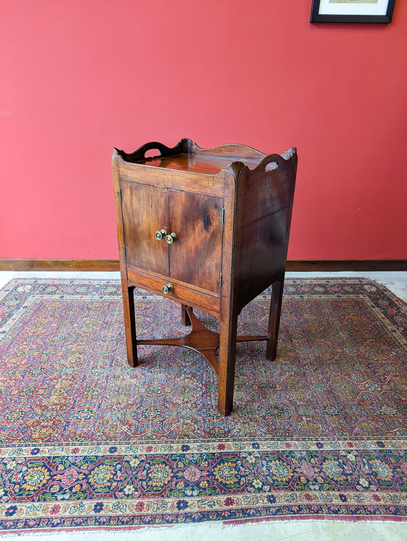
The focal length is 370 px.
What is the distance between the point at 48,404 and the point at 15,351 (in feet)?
1.70

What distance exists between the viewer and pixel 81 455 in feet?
4.69

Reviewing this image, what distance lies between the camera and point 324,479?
1349 millimetres

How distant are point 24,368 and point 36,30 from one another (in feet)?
7.08

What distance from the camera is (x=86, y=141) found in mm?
2646

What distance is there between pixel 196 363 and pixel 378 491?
98cm

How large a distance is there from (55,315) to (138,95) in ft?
5.25

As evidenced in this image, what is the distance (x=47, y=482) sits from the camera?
1328mm

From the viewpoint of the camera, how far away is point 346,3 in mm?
2357

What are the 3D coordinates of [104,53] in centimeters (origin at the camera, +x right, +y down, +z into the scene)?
(-66, -145, 246)

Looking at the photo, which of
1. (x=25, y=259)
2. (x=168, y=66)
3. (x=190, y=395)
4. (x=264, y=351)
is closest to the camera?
(x=190, y=395)

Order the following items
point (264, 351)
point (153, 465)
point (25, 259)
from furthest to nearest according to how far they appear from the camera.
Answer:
point (25, 259), point (264, 351), point (153, 465)

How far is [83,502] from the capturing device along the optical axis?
126 cm

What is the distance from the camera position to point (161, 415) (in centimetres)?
163

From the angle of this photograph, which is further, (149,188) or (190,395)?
(190,395)

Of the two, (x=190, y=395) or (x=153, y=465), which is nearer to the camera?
(x=153, y=465)

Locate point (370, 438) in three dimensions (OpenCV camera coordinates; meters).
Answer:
(0.69, 0.70, 1.52)

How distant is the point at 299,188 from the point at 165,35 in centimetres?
139

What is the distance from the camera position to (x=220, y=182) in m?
1.28

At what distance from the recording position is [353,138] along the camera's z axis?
266cm

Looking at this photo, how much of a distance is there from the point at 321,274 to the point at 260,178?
180 centimetres

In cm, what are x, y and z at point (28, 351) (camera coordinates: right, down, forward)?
(-98, 45, 204)

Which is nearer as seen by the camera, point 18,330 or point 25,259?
point 18,330
